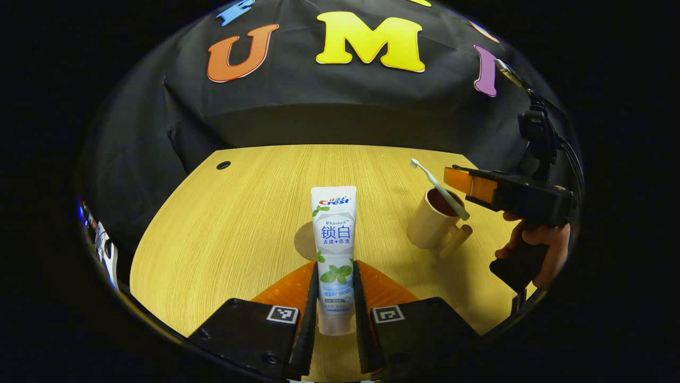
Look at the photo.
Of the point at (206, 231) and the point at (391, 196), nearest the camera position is the point at (206, 231).
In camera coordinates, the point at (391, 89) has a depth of 42cm.
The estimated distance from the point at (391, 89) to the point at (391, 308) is 59cm.
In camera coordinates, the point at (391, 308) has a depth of 7cm.
